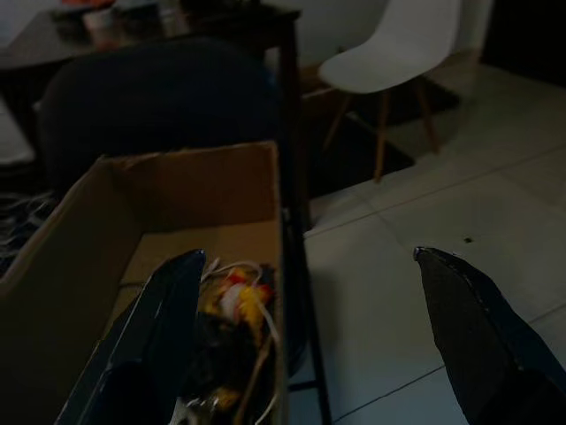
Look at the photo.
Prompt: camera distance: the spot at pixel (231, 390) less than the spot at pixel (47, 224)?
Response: yes

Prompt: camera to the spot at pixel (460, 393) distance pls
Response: about 8.2 centimetres

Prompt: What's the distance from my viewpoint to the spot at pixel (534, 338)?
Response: about 6.9 centimetres

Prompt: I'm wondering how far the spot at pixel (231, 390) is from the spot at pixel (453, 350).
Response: about 39.2 centimetres

